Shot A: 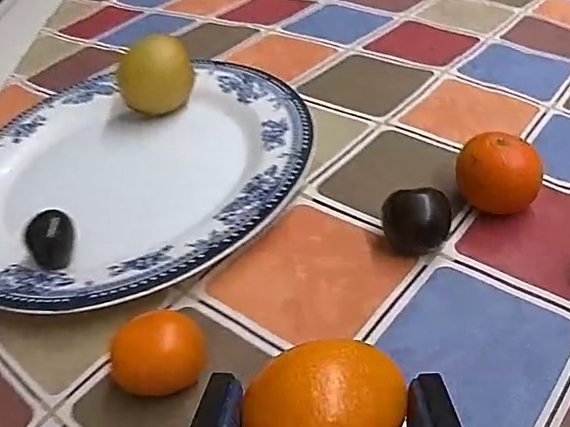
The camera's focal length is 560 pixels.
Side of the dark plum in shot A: right.
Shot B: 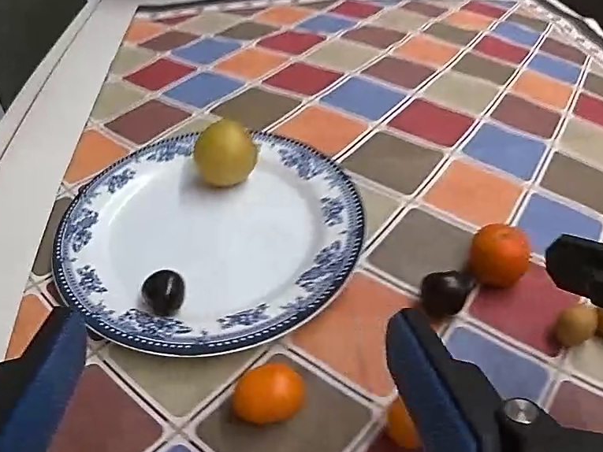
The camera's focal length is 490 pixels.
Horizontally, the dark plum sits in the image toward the left.
